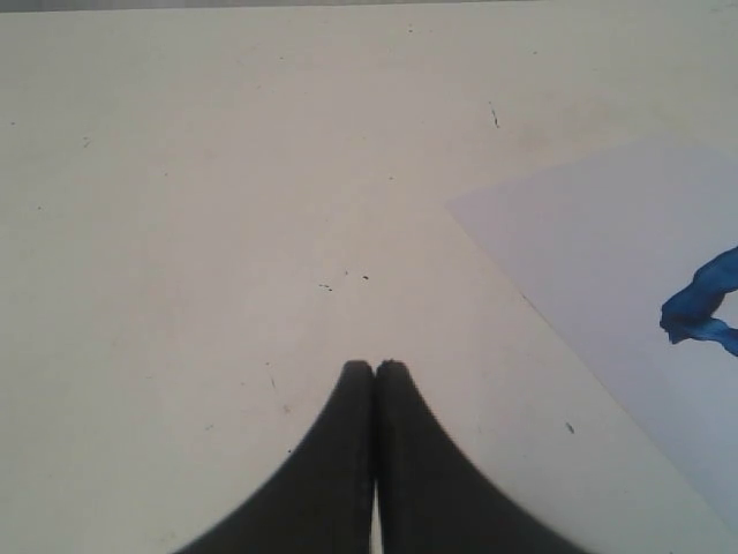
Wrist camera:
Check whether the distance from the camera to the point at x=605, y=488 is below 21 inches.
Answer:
Yes.
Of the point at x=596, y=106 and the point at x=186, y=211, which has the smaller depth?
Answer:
The point at x=186, y=211.
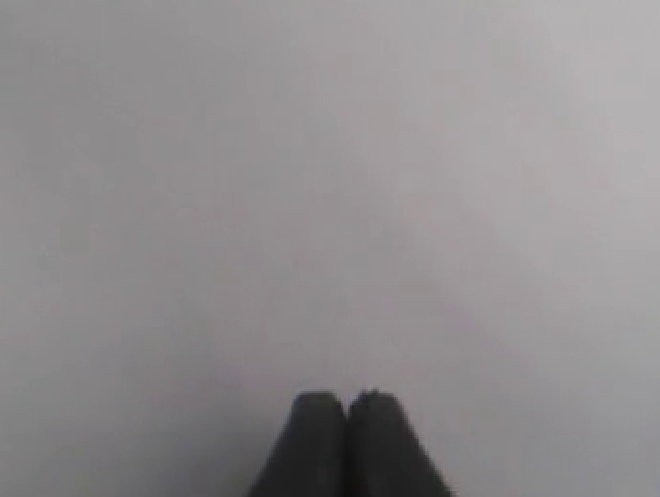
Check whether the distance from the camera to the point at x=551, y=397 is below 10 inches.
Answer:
Yes.
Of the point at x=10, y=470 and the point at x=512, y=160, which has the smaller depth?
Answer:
The point at x=10, y=470.
